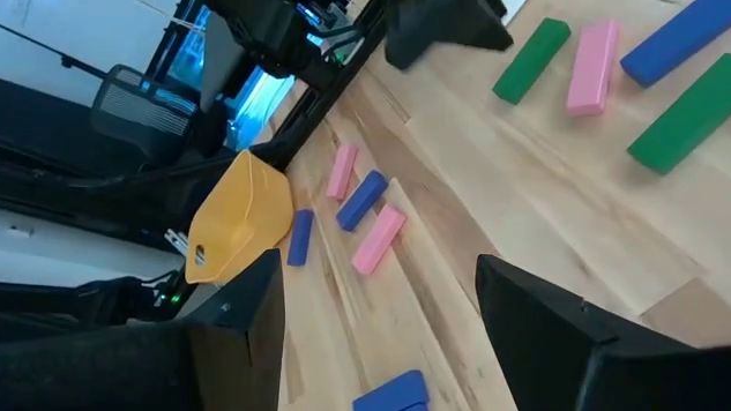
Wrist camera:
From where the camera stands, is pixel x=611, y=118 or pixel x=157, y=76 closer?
Pixel x=611, y=118.
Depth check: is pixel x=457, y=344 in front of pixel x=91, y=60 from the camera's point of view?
Yes.
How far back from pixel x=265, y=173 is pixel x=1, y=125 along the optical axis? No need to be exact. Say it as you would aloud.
One hundred fifty-seven centimetres.
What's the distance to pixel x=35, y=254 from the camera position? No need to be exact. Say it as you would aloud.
Two hundred thirty-seven centimetres.
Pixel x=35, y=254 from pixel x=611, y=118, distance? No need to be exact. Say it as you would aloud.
Three hundred ten centimetres.
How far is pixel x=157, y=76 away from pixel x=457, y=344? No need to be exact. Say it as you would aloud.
Three hundred twenty-seven centimetres.
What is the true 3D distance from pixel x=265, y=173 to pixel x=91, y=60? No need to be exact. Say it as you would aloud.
Two hundred ninety-eight centimetres.
